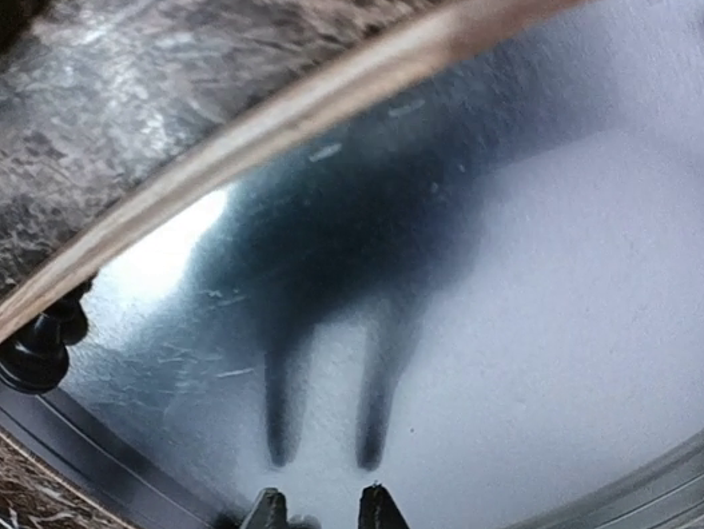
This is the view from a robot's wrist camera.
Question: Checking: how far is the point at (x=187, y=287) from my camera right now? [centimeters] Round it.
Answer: The depth is 7 centimeters.

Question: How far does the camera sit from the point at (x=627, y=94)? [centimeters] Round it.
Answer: The point at (x=627, y=94) sits about 5 centimeters away.

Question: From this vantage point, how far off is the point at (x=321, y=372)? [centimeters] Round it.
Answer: Somewhere near 8 centimeters.

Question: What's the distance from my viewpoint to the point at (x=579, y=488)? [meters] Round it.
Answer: It's about 0.12 meters away.

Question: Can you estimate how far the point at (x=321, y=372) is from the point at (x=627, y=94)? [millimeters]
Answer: Just about 68 millimeters.

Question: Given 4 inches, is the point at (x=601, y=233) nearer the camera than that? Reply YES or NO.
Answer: YES

